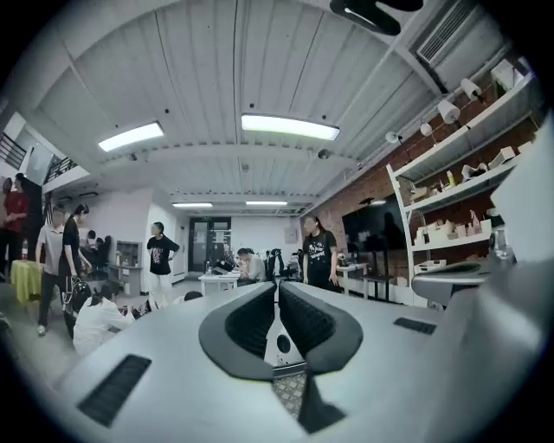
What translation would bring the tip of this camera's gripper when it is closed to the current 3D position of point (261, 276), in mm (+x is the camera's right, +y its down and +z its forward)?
(-244, 989, 2113)

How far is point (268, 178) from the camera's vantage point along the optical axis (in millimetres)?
3198

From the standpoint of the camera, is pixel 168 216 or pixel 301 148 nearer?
pixel 301 148

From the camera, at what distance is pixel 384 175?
1809 mm

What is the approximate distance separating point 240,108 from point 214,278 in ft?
7.97

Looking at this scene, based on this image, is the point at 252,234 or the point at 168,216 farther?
the point at 252,234

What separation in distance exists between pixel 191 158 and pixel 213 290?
10.953 feet

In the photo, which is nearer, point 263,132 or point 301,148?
point 263,132

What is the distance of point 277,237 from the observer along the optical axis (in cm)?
491.8

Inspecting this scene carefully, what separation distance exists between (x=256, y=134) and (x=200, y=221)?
4.17 metres

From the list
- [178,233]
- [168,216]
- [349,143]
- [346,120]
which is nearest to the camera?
[346,120]

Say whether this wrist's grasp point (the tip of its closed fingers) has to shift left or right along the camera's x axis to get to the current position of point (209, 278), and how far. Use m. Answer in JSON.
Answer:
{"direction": "left", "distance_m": 0.989}

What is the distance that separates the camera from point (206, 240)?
464.6 cm

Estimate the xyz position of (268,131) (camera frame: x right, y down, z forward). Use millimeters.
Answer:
(-96, -1359, 1812)

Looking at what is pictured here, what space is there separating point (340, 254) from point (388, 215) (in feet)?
3.54

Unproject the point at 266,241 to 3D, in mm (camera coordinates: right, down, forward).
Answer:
(-331, 869, 4831)

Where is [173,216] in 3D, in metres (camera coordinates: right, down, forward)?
(-3.388, -0.068, 3.715)

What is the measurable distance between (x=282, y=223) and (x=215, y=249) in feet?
9.13

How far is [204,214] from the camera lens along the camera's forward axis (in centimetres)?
466.1

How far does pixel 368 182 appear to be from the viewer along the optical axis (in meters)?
2.20

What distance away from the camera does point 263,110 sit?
1.44 metres

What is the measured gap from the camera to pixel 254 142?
2011 mm

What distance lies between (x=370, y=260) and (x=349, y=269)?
52.7 cm

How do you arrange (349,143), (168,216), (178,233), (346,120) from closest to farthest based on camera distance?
1. (346,120)
2. (349,143)
3. (168,216)
4. (178,233)

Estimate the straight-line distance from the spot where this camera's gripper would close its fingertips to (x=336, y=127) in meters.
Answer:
1.86

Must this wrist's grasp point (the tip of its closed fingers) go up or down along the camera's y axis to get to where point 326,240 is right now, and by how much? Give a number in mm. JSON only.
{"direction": "down", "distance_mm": 228}

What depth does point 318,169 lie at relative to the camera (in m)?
2.83
